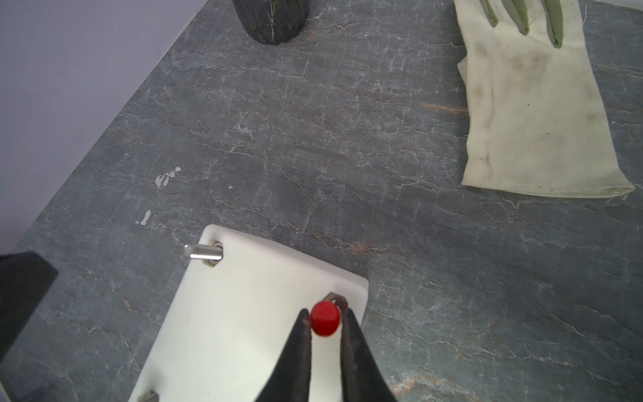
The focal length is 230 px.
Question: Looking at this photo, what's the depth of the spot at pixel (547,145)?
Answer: 8.4 in

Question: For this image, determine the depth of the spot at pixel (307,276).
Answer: 4.9 in

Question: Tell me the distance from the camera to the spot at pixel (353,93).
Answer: 11.1 in

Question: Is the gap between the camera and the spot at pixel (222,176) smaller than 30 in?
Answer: Yes

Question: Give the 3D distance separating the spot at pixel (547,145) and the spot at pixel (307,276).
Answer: 10.0 in

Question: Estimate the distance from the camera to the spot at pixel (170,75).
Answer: 13.9 in

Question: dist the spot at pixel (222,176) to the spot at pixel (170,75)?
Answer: 7.9 in

